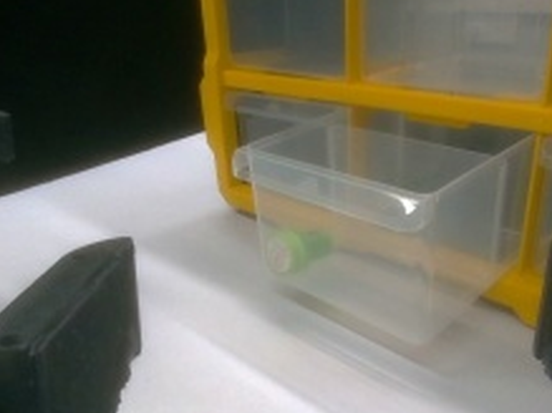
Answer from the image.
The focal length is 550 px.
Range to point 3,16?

53.2 cm

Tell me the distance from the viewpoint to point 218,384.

27.8 cm

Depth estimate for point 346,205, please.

24.0 cm

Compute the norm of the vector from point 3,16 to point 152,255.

29.9 cm

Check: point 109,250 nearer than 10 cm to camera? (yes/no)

yes

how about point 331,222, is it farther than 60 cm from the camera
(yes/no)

no

